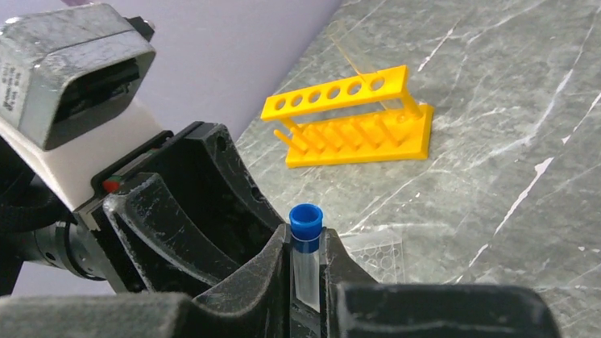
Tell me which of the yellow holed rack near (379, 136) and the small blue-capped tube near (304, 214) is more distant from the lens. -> yellow holed rack
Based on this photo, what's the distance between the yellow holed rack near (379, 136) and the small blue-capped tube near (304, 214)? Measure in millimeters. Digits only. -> 365
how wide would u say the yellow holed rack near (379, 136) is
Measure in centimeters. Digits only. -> 11.6
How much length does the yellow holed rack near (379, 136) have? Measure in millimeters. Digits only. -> 229
